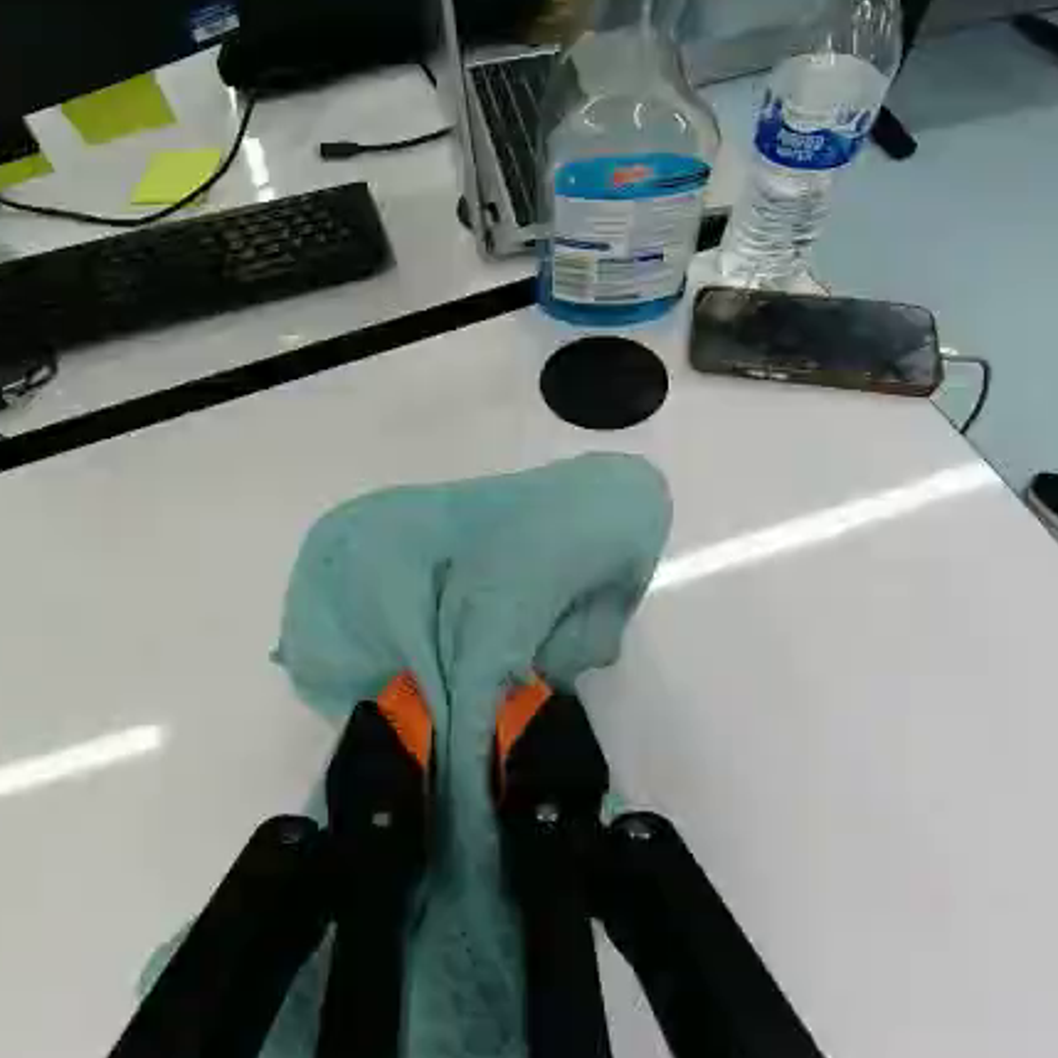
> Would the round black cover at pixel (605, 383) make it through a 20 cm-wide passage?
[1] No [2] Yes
[2]
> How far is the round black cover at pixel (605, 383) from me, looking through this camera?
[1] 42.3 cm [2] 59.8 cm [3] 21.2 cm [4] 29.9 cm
[1]
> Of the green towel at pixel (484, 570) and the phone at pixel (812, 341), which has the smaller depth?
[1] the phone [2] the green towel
[2]
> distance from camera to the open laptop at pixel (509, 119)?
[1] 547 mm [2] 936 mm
[1]
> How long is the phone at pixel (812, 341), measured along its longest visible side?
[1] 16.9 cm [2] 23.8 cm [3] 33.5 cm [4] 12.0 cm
[1]
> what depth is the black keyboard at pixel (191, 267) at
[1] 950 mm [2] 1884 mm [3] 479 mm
[3]
